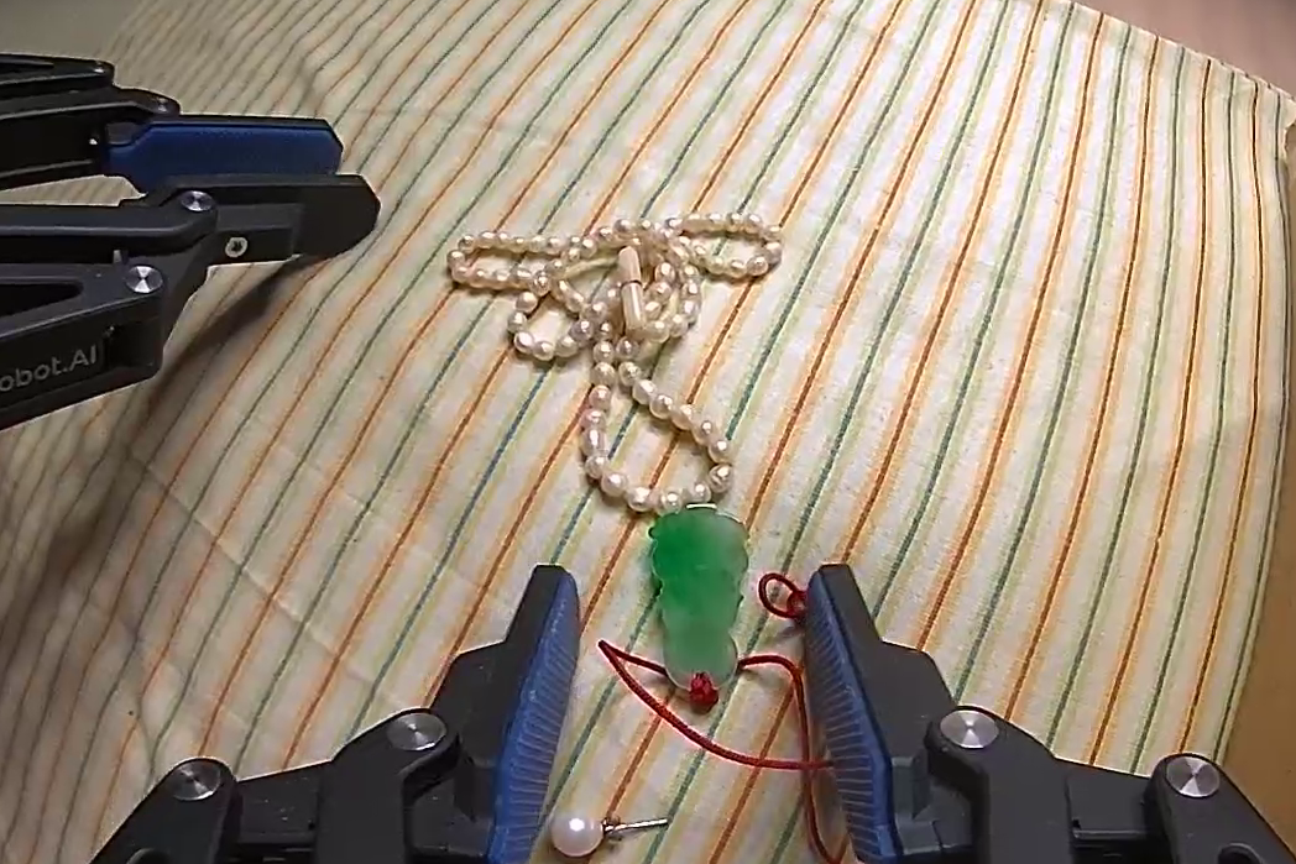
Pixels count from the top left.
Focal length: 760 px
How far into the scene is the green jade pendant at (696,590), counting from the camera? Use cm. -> 12.4
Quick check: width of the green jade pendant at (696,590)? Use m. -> 0.015
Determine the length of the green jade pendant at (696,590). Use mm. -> 35
